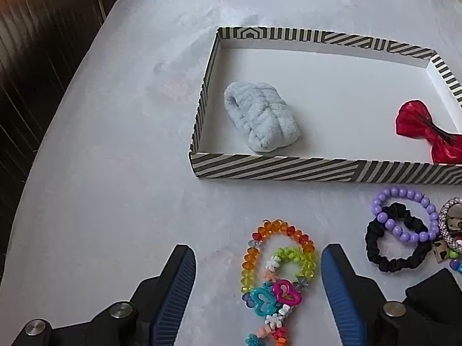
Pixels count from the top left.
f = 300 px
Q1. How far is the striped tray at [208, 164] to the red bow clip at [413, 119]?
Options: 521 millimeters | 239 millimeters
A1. 239 millimeters

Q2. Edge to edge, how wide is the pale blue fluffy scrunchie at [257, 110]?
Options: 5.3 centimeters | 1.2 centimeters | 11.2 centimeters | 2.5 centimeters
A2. 5.3 centimeters

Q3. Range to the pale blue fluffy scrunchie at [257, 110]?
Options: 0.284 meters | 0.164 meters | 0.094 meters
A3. 0.284 meters

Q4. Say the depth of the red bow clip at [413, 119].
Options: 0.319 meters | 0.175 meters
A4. 0.319 meters

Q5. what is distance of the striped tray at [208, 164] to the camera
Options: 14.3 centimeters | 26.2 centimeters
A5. 26.2 centimeters

